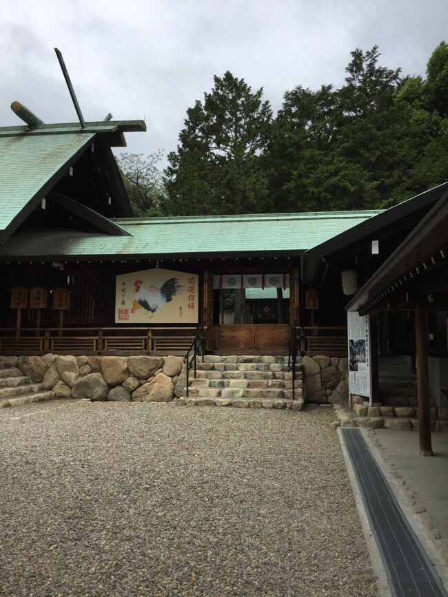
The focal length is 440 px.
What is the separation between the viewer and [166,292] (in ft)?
40.7

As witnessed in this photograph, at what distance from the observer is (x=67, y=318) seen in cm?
1287

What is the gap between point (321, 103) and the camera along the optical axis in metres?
25.0

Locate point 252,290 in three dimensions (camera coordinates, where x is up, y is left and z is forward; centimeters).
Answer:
(39, -148, 2300)

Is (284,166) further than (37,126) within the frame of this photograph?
Yes

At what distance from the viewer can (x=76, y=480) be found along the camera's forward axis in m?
4.55

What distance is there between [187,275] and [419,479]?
8710mm

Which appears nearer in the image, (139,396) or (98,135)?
(139,396)

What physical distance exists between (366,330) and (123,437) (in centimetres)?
470

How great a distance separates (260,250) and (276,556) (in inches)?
354

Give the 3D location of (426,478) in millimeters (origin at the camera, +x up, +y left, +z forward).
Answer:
(-1882, -2115, 4625)

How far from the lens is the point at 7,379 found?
10.6 m

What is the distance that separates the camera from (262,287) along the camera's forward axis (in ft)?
40.3

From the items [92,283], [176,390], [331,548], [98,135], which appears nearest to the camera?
[331,548]

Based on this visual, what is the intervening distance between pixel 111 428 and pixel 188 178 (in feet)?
59.3

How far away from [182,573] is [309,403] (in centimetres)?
812

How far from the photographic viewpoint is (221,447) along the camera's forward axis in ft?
20.0

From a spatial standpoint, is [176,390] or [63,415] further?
[176,390]

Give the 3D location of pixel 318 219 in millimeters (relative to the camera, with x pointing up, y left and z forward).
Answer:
(2469, -2952, 13828)

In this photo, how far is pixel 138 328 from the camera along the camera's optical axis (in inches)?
465

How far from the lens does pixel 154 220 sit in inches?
578

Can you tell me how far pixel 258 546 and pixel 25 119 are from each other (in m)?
17.2

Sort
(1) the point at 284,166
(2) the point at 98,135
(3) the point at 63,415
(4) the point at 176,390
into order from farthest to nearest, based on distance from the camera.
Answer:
(1) the point at 284,166, (2) the point at 98,135, (4) the point at 176,390, (3) the point at 63,415
